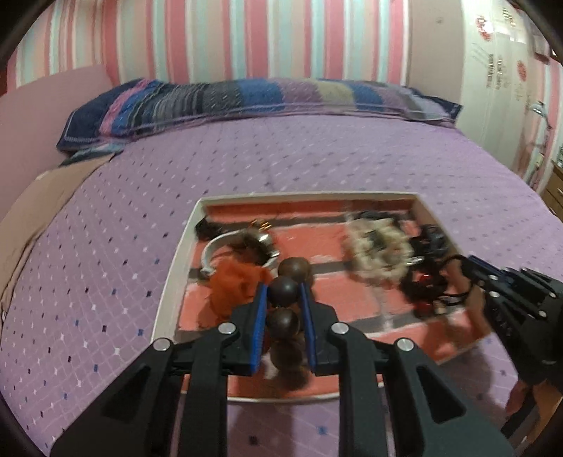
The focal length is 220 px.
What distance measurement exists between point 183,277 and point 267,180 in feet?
0.771

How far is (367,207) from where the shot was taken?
307 mm

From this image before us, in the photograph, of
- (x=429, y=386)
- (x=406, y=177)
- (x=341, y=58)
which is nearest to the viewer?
(x=429, y=386)

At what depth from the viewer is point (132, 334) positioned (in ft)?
0.545

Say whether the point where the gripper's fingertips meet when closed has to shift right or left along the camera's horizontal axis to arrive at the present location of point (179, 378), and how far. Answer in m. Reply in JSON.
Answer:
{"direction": "left", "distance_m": 0.037}

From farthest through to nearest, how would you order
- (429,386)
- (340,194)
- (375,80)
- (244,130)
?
1. (375,80)
2. (244,130)
3. (340,194)
4. (429,386)

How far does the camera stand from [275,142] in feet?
1.758

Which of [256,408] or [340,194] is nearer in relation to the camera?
[256,408]

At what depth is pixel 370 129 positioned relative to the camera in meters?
0.671

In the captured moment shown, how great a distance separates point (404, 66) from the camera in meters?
1.168

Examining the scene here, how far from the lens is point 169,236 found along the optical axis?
28.1cm

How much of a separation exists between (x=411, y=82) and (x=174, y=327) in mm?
2001

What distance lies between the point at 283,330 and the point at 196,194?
32.1 centimetres

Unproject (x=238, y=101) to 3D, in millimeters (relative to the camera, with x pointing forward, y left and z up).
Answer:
(742, 174, 513)

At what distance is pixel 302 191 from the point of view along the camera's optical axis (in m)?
0.353

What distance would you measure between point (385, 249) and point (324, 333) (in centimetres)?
18.9

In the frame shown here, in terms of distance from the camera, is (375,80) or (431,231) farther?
(375,80)

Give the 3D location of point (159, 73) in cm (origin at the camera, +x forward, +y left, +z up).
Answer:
(100.6, 83.1, 106.8)

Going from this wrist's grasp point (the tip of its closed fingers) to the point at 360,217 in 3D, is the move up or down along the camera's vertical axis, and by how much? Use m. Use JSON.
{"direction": "up", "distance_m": 0.054}

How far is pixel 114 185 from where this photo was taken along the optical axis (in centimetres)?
40.3

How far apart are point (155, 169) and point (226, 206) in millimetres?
294

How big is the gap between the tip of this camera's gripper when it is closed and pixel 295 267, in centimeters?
1.5

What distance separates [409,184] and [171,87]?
1.308 meters

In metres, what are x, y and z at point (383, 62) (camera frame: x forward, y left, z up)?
(1.152, -0.784, 1.296)

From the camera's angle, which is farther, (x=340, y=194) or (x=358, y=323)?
(x=340, y=194)

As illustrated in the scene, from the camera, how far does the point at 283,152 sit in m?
0.483

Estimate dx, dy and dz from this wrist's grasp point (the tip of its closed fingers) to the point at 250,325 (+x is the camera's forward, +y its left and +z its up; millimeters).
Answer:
(-49, 12, -4)
